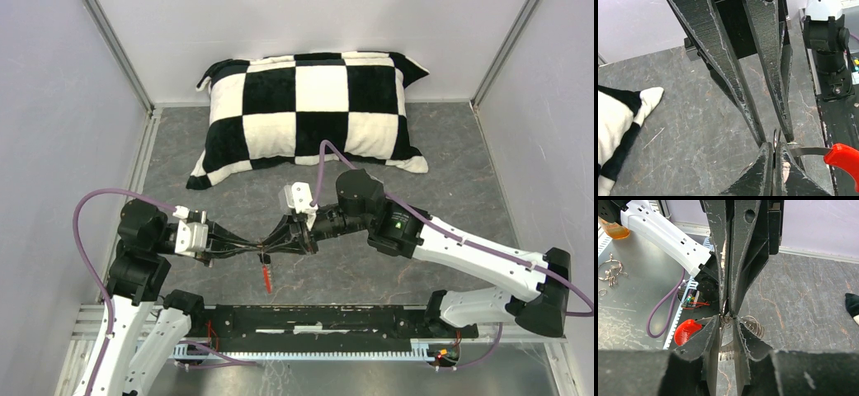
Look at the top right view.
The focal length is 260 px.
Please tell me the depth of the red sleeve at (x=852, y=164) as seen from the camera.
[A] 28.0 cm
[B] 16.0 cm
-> B
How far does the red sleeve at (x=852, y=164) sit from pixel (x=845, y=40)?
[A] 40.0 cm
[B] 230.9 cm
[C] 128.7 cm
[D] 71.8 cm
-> A
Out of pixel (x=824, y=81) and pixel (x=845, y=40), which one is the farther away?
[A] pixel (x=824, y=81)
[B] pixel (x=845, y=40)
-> A
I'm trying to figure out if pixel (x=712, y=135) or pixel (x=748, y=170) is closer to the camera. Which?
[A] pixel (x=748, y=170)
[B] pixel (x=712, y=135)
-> A
